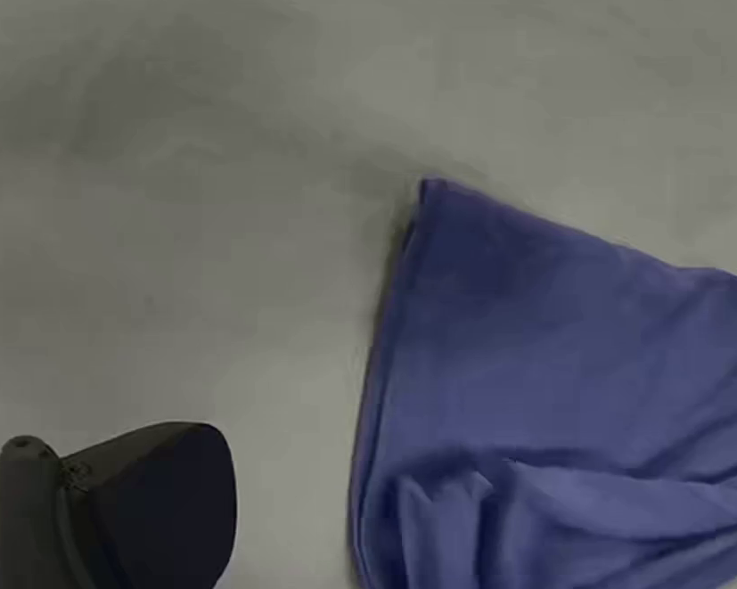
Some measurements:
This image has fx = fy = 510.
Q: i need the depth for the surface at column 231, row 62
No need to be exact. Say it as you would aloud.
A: fifteen centimetres
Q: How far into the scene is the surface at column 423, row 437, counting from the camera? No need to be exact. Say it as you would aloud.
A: fifteen centimetres
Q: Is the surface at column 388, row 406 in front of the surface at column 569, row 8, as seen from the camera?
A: yes
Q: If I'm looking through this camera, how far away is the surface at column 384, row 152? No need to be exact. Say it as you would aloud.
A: sixteen centimetres
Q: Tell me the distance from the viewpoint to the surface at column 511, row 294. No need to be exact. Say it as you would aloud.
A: seventeen centimetres
